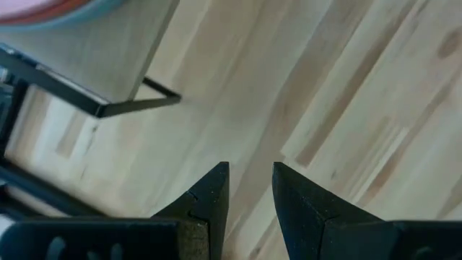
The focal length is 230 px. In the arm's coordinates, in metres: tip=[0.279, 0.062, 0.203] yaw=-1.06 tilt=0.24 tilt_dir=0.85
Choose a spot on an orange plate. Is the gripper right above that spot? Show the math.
Orange plate: at (58, 10)
Where the gripper would land: (253, 127)
Error right in the image: about -0.107 m
Error up in the image: about 0.084 m
Image right, in the arm's axes = (cos(yaw), sin(yaw)) = (cos(-1.06), sin(-1.06)) = (0.489, -0.872)
Image up, in the arm's axes = (-sin(yaw), cos(yaw)) = (0.872, 0.489)
Move = error right * image right + error up * image up = -0.107 * (0.489, -0.872) + 0.084 * (0.872, 0.489) = (0.021, 0.134) m
Target = tip + move = (0.279, 0.062) + (0.021, 0.134) = (0.300, 0.196) m
Distance to move = sqrt(0.021^2 + 0.134^2) = 0.136 m
Lined up (within 0.02 m)? 0.136 >= 0.02, so no
